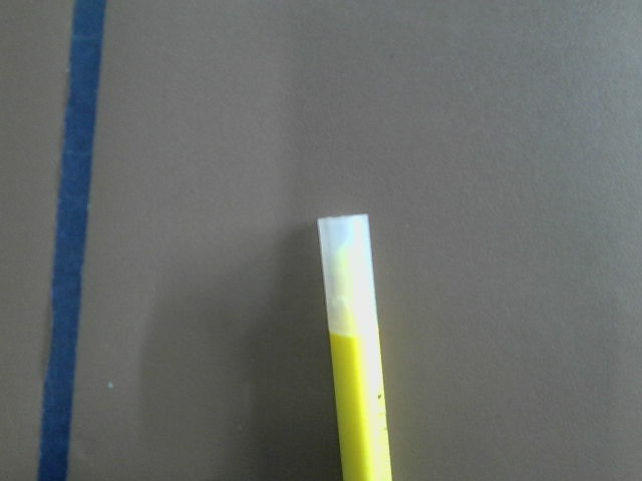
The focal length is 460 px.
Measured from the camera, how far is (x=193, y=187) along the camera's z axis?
150 mm

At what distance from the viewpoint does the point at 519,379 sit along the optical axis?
0.155 metres

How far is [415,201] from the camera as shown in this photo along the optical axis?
0.151 m

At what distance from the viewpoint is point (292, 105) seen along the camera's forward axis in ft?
0.487

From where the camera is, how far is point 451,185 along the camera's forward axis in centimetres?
15.1

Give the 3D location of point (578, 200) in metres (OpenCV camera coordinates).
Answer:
(0.084, -0.012, 0.151)

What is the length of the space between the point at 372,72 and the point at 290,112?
1.15 inches

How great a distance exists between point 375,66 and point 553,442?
0.455ft

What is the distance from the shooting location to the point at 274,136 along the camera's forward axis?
0.490ft

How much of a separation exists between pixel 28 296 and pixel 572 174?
0.182 meters

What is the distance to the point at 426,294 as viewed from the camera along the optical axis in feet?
0.502

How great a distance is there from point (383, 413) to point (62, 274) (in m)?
0.113

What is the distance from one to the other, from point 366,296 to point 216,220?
5.4 cm

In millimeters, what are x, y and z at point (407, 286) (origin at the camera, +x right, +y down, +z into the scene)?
(28, 16, 153)

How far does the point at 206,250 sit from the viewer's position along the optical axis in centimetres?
15.2

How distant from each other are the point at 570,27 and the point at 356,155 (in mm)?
79

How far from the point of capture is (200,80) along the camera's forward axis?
5.82 inches

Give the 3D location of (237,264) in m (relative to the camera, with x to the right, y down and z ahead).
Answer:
(-0.028, 0.008, 0.152)
